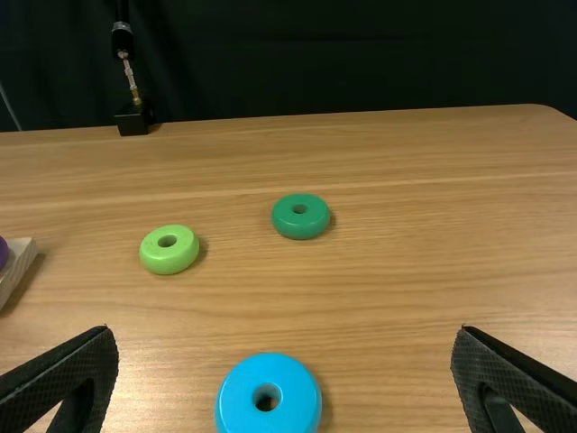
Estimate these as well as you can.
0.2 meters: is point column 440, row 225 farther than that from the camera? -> Yes.
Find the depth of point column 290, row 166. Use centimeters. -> 45.9 centimeters.
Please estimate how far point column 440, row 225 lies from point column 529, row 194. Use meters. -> 0.127 meters.
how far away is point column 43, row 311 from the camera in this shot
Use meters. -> 0.287 meters.
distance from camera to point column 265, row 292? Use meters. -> 0.293 meters.
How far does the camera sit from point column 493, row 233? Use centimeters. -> 33.9 centimeters.
